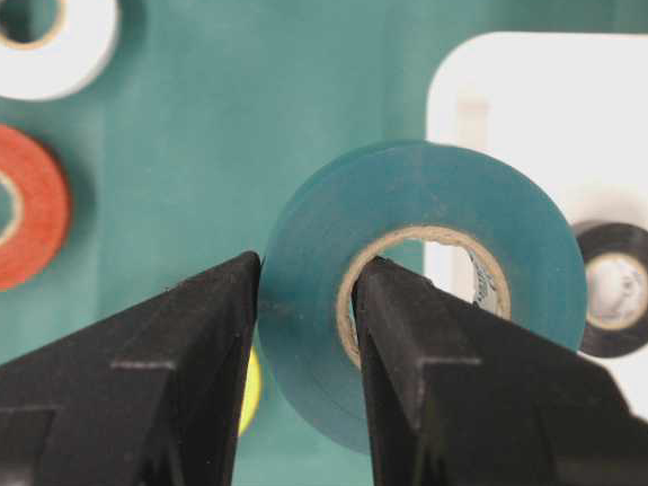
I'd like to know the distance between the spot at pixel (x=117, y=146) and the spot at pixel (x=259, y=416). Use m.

0.146 meters.

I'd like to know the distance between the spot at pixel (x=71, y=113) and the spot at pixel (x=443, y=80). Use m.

0.164 meters.

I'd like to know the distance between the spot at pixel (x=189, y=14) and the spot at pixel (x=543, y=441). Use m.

0.289 meters.

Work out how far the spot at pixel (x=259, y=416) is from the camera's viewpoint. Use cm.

36.0 centimeters.

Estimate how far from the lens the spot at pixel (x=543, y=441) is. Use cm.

7.8 centimeters.

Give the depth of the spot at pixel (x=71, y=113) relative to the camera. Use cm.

32.5 centimeters.

